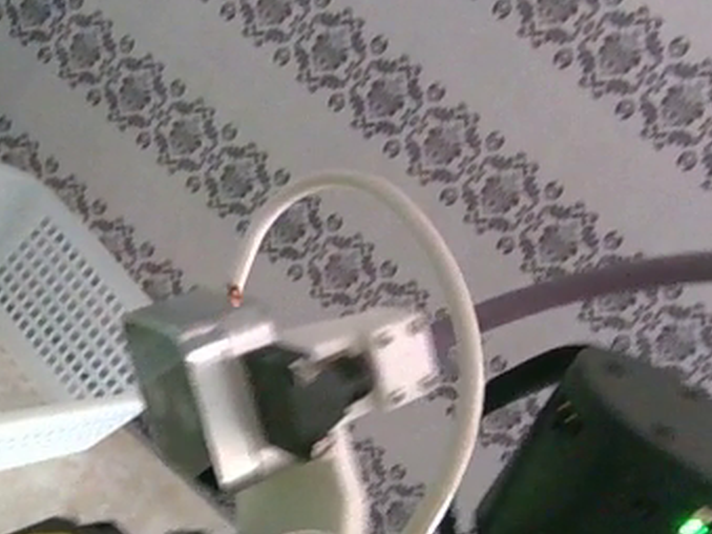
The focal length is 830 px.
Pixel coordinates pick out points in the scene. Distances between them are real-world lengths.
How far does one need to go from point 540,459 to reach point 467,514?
20.41 inches

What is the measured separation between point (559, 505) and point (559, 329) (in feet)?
1.554

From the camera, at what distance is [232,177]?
713 mm

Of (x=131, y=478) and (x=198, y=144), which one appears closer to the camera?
(x=131, y=478)

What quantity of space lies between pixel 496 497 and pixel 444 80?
0.482 m

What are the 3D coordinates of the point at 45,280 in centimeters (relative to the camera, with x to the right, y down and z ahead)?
(-25.4, 1.2, 67.1)

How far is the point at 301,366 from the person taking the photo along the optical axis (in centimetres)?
18.2

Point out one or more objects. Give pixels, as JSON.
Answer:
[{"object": "pale white cable", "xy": [469, 339]}]

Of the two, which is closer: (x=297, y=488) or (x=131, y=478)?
(x=297, y=488)

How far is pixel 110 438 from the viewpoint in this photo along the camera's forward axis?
0.660m

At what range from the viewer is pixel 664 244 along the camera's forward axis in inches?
24.81

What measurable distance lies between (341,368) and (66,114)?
625 mm

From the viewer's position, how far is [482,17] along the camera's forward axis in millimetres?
640

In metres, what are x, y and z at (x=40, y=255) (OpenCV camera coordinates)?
(-0.258, -0.009, 0.675)

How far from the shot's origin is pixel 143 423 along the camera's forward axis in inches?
27.43

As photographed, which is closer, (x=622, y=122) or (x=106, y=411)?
(x=106, y=411)

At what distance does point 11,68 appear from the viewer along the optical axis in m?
0.751

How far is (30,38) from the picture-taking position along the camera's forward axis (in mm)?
742
